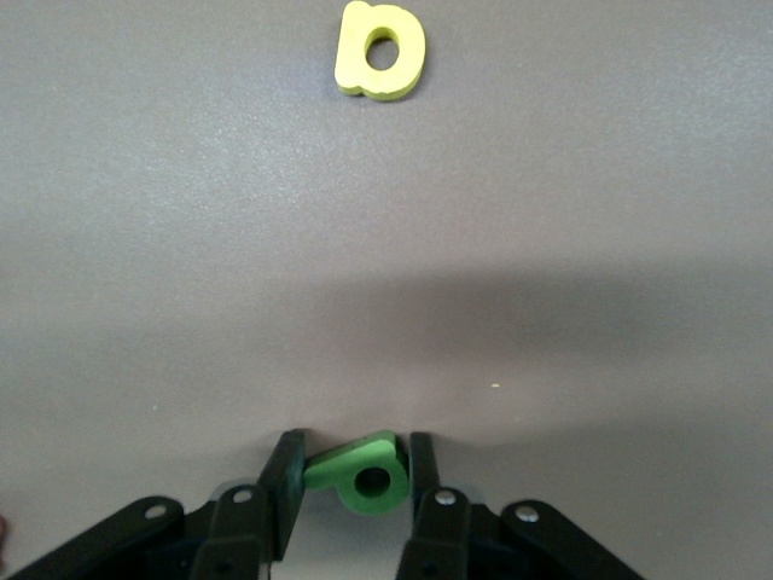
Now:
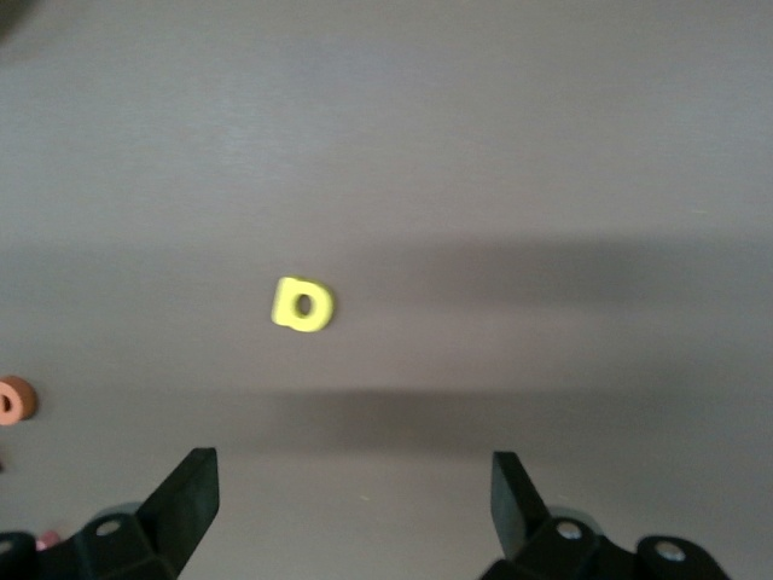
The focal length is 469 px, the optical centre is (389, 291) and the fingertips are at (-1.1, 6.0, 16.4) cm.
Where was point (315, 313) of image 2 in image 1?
[398, 61]
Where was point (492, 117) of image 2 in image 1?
out of view
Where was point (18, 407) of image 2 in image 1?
out of view
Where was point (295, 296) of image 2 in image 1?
[370, 33]
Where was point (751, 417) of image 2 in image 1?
out of view
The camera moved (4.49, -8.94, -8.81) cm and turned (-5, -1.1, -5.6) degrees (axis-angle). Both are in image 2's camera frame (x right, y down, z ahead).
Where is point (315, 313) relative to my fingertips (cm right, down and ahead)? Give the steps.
Same point in image 1: (398, 61)
Lens distortion: small
With the camera's turn undone = (398, 61) rotated by (5, 1.1, 5.6) degrees = (433, 10)
Disparity in y = 10 - 313 = -303 px
Pixels from centre = 10 - 291 = -281 px
Depth = (focal length * move down - pixels from centre * move ahead) / disparity = (469 * (-8.94) - (-281) * (-8.81)) / (-303) = (-4192.86 - 2475.61) / (-303) = -6668.47 / (-303) = 22.0 cm
Right of the camera = (x - centre x) * depth / focal length = (315 - 389) * 22.0 / 469 = -3.5 cm
Down from the camera = (y - centre y) * depth / focal length = (313 - 291) * 22.0 / 469 = 1.0 cm
Offset = (right, down, depth) - fingertips = (-3.5, 1.0, 22.0) - (-1.1, 6.0, 16.4) = (-2.4, -5.0, 5.6) cm
If I closed now, would that point be between the fingertips? no
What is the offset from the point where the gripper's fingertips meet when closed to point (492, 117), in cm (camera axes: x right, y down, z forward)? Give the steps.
Same point in image 1: out of view, so can't triangulate
Depth by eye ≈ 20.1 cm
Right of the camera = (x - centre x) * depth / focal length = (492 - 389) * 20.1 / 469 = 4.4 cm
Down from the camera = (y - centre y) * depth / focal length = (117 - 291) * 20.1 / 469 = -7.5 cm
Offset = (right, down, depth) - fingertips = (4.4, -7.5, 20.1) - (-1.1, 6.0, 16.4) = (5.5, -13.5, 3.7) cm
If I closed now, would that point be between the fingertips? no
